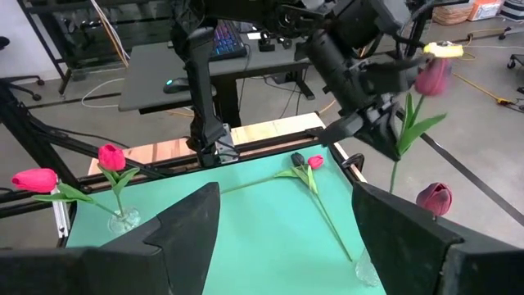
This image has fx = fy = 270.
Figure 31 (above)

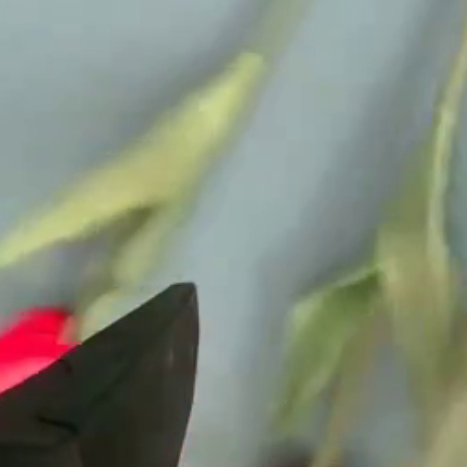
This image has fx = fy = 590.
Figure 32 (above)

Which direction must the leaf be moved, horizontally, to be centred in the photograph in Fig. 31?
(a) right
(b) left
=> (b)
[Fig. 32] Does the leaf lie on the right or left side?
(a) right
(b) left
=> (a)
